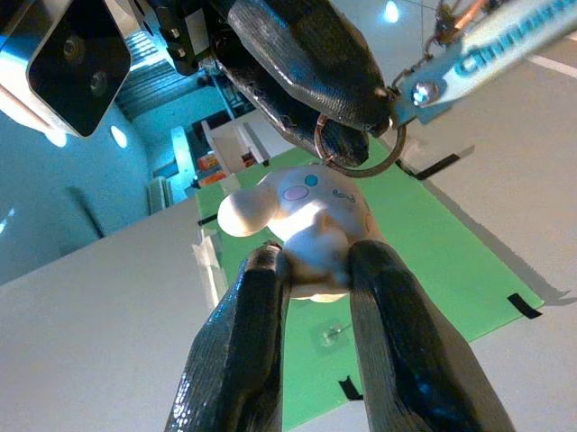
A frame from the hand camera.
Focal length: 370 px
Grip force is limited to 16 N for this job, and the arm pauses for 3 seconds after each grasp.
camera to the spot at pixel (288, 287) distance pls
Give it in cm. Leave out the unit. 8.8
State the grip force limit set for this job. The grip force limit is 16 N.
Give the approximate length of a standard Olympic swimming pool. A standard Olympic swimming pool is 50 metres long.
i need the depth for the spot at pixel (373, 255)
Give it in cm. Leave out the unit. 8.5
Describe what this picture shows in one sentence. A gripper with dark fingers holds a small white figurine attached to a metal ring above a green sheet on a pale surface.
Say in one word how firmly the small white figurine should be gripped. Gently
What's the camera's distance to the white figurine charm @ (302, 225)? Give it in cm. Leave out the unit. 10.6
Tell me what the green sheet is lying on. The green sheet is lying on a pale, flat surface.
